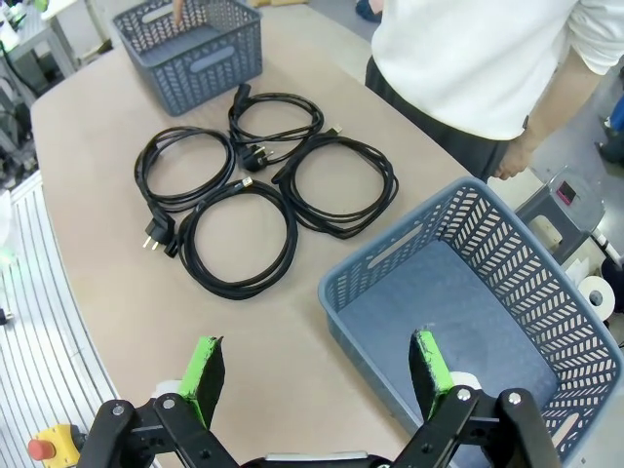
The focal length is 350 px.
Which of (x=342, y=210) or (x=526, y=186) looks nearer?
(x=342, y=210)

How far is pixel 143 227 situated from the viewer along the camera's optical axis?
47.9cm

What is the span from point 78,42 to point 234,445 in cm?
295.4

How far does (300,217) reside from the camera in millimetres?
480

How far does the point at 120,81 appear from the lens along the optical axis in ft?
2.099

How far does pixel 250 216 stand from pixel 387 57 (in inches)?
14.75

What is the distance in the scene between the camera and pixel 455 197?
0.376 m

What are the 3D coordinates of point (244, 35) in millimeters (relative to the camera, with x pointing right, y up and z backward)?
(-116, 349, -522)

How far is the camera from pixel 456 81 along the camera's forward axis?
48.1 centimetres

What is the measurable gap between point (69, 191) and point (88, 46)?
243.3 cm

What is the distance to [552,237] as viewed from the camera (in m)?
1.159

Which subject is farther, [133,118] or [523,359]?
[133,118]

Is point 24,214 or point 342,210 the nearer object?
point 342,210

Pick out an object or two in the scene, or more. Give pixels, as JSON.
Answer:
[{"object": "cables", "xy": [264, 186]}]

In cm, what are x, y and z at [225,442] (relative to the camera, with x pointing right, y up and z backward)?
(-10.1, -23.3, -35.5)

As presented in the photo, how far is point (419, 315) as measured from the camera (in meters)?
0.419

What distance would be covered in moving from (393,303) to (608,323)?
146.7cm

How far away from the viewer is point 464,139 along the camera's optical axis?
56.4cm
